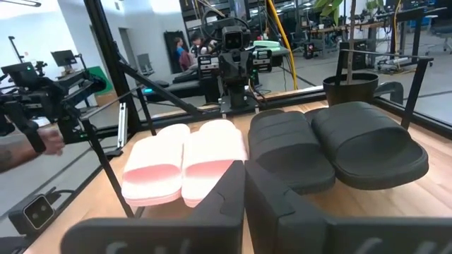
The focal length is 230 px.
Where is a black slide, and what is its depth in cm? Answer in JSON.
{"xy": [378, 159], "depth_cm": 26.0}
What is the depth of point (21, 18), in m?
4.20
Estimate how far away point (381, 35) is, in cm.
401.0
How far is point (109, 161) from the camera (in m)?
0.59
